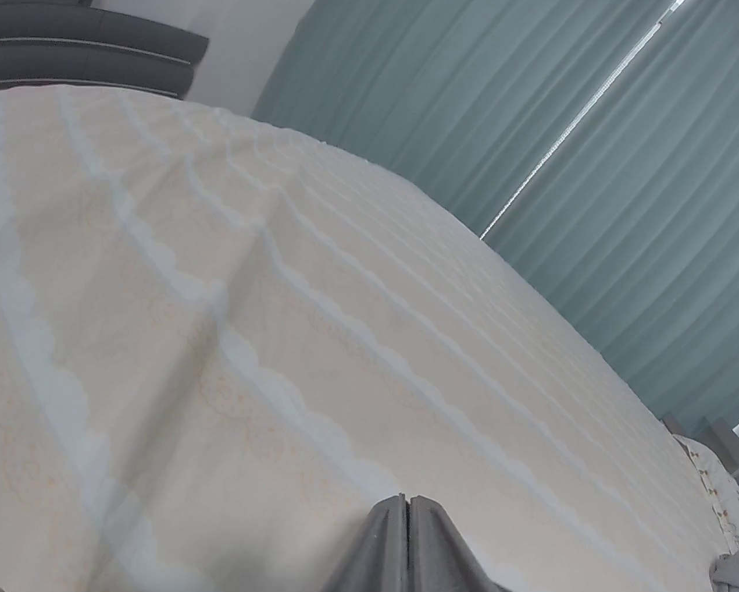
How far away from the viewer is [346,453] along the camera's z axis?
11.4 cm

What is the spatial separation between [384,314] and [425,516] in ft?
0.52

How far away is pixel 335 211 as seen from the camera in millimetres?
343

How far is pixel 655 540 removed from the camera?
16.4 cm

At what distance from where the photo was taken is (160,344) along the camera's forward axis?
0.347ft

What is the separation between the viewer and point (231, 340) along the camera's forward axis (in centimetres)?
12.8

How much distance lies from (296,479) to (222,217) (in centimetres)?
18.0

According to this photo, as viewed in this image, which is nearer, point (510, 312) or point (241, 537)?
point (241, 537)

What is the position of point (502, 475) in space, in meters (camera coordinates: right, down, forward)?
(0.078, 0.105, 0.147)

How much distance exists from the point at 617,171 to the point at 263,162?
1.42m

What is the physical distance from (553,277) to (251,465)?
1455mm

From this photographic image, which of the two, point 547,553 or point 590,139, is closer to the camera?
point 547,553

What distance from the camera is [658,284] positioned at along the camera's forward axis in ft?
3.29

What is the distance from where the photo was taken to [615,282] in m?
1.10

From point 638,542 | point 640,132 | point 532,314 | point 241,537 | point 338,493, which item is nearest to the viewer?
point 241,537

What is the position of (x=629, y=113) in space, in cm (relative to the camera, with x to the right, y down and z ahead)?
(108.6, -86.2, 94.3)

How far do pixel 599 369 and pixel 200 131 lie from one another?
0.94 m

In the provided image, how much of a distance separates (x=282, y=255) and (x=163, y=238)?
0.08m

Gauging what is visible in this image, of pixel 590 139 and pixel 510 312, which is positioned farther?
pixel 590 139

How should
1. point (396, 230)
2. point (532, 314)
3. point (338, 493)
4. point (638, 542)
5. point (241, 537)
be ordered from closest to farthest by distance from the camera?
point (241, 537) < point (338, 493) < point (638, 542) < point (396, 230) < point (532, 314)

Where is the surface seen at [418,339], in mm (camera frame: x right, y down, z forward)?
(36, 31, 219)

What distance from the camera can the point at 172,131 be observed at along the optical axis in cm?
28.2

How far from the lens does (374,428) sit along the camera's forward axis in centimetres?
13.2
